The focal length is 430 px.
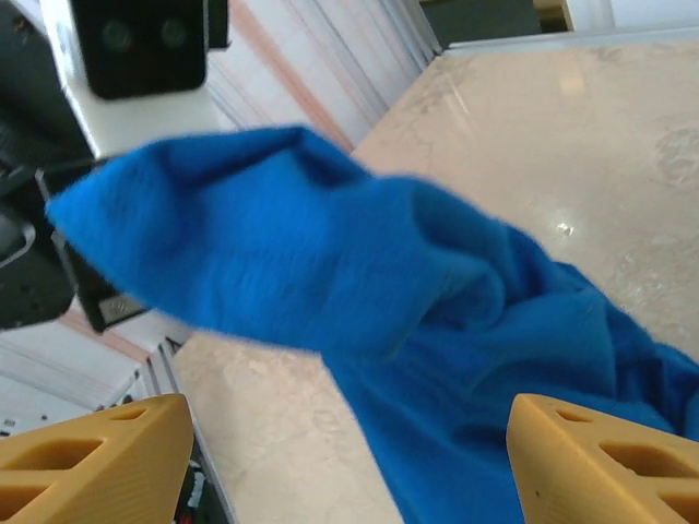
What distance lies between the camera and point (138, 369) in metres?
0.747

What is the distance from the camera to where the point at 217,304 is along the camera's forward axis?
93mm

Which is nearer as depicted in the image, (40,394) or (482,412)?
(482,412)

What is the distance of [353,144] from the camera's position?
82.5 centimetres

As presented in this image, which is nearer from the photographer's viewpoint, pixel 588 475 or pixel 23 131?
pixel 588 475

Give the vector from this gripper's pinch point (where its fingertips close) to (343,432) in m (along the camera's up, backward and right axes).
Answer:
(-0.140, -0.335, -0.004)

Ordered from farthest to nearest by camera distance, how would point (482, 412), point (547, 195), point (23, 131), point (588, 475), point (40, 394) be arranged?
point (40, 394) → point (547, 195) → point (23, 131) → point (482, 412) → point (588, 475)

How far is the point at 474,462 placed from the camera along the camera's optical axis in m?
0.148

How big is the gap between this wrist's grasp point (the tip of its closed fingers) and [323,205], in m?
0.046

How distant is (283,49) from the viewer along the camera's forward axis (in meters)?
0.700

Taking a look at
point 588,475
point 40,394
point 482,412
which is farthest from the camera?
point 40,394

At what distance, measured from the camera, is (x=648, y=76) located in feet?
1.539

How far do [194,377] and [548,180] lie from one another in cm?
54.4

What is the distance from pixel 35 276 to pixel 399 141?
562 mm

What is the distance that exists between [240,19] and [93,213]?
672mm

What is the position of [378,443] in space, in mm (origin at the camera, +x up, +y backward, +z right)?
(-66, -154, 11)

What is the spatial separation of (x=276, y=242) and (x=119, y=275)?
0.117ft

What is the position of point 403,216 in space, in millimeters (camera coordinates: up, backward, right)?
(10, -97, 13)

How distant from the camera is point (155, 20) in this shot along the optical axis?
0.139 m

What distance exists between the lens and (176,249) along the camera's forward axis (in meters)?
0.097

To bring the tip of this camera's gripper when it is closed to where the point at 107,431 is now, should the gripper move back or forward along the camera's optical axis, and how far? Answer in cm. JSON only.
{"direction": "back", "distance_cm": 2.1}

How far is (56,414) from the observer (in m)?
0.703

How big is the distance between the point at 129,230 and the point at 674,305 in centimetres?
37.8

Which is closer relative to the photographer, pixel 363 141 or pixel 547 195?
pixel 547 195

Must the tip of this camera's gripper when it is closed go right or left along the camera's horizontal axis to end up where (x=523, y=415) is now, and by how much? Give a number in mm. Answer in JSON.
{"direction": "right", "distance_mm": 35}

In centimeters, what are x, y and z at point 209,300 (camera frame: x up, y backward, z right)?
(-0.9, -9.4, -3.0)

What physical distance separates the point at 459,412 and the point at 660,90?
483 millimetres
